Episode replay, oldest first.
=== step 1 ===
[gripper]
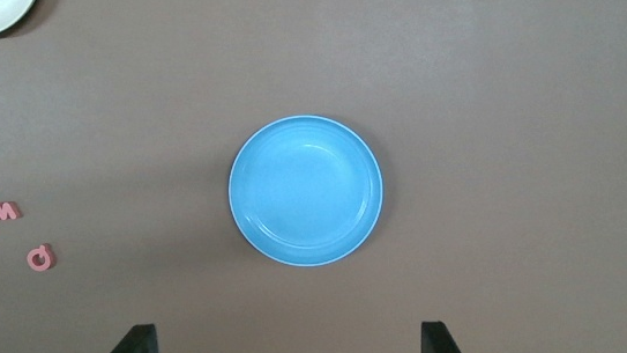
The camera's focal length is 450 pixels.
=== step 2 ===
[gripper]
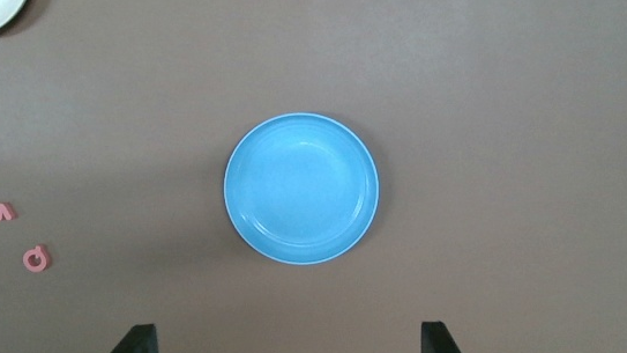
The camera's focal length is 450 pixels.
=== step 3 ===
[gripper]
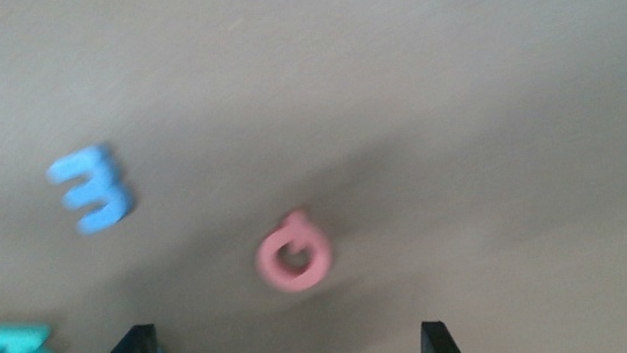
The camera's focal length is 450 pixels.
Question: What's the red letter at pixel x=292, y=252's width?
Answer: 33 mm

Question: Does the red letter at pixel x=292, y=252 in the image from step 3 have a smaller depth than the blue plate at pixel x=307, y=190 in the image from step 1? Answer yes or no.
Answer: yes

